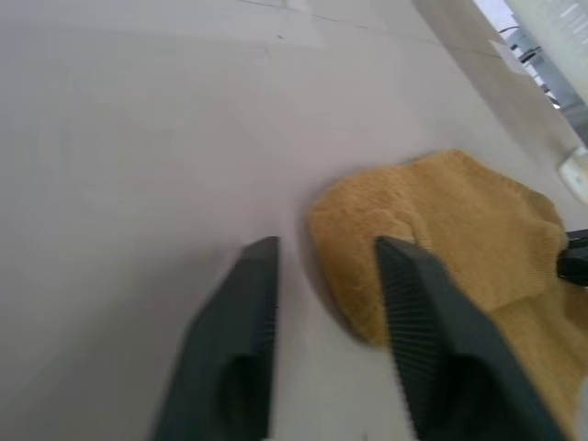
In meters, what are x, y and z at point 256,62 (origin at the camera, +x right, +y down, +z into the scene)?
(-0.017, -0.070, 0.157)

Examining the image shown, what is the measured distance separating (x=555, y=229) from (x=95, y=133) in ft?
0.771

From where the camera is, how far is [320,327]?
108mm

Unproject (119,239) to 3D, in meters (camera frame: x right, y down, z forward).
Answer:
(-0.043, 0.004, 0.089)

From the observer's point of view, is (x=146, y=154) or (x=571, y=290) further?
(x=571, y=290)

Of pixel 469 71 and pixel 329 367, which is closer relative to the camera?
pixel 329 367

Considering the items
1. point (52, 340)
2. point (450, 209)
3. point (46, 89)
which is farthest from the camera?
point (450, 209)

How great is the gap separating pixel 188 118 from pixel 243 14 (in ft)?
0.268

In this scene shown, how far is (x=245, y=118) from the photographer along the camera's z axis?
0.134m

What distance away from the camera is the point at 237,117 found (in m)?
0.133

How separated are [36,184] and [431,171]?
16.9 cm

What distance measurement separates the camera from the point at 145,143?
4.18 inches

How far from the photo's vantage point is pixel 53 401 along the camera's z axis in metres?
0.068

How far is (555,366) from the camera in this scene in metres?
0.179

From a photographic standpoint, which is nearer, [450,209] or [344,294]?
[344,294]

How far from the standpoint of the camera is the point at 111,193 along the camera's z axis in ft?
0.308

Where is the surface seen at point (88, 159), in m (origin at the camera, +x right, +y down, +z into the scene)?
(-0.055, -0.017, 0.095)

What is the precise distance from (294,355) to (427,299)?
0.043 metres

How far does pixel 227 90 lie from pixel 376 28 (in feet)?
0.569

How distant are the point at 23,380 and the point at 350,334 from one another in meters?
0.082

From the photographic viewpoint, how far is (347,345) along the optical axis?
0.360ft

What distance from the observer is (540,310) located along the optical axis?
0.196 meters

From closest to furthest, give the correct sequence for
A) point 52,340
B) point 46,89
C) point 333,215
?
point 52,340 < point 46,89 < point 333,215
